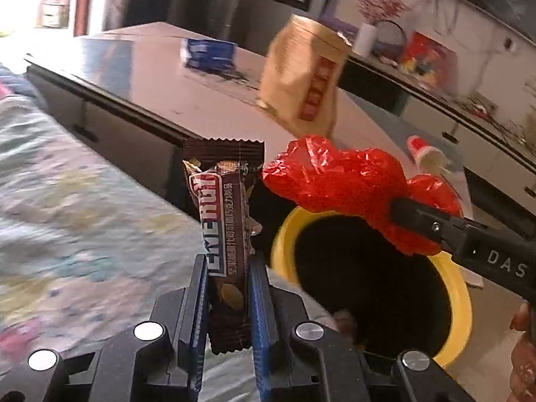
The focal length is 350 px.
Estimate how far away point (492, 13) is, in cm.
135.5
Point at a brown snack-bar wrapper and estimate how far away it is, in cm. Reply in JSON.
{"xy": [204, 159], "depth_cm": 11.0}
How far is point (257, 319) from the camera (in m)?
0.084
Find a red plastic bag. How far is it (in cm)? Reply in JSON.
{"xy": [313, 174], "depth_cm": 20.6}
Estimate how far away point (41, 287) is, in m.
0.198
